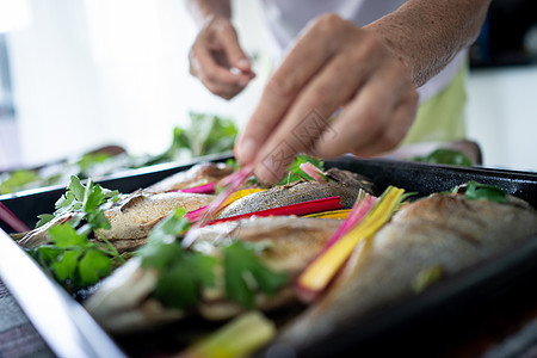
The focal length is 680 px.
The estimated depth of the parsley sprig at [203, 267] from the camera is 0.414 m.
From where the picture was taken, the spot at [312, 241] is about 0.464 m away.
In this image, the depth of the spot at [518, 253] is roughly 0.412 m.
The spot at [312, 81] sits 0.469 m from the camera.
